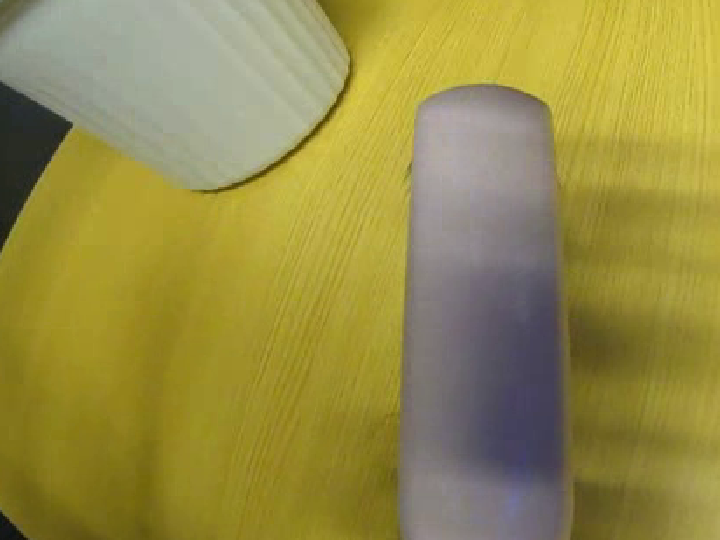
Compared with the spot at (628, 476), is the spot at (673, 145) closer to the camera? (yes/no) Answer: No.
Depth of the spot at (324, 238) from the viewer in meters? A rough figure will do. Answer: 0.27
Depth estimate for the spot at (273, 390), please. Answer in meters. A rough figure will do. Answer: 0.25
What depth would a depth sensor at the camera report for the spot at (647, 163) in meters? A rough figure will do. Answer: 0.22
Give me the range from the camera to the spot at (603, 329). Answer in meters. A rough figure will do. Answer: 0.19
Estimate the camera's range to the spot at (191, 411). Answer in meters. A rough figure will do. Answer: 0.27
